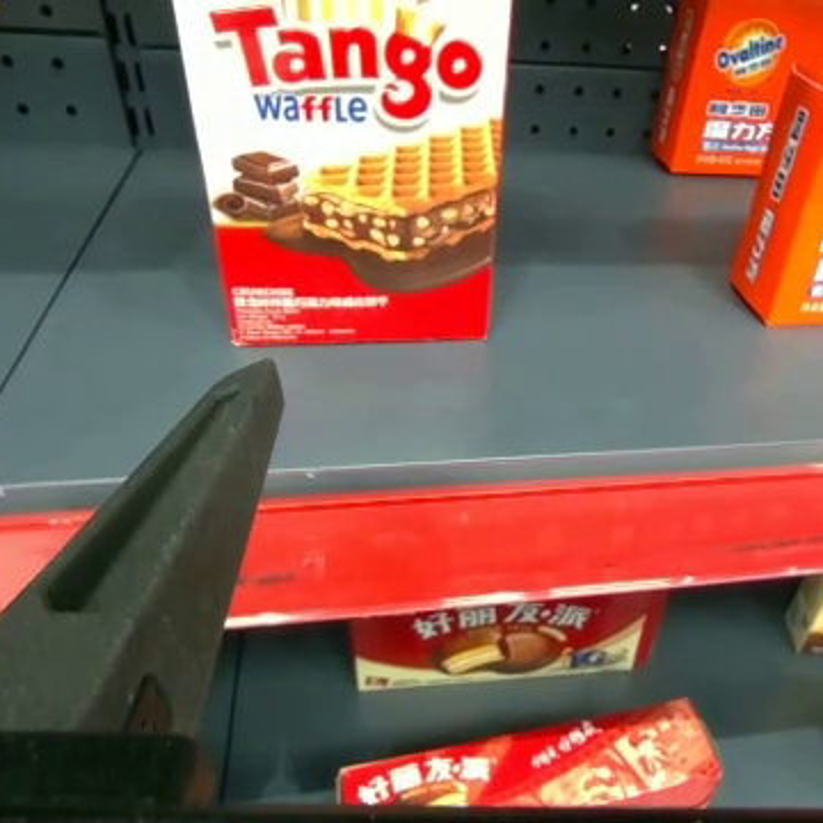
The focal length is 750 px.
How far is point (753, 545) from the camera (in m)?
0.279
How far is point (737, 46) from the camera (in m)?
0.463
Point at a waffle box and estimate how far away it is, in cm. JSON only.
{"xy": [353, 158], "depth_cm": 26.8}
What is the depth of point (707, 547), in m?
0.275
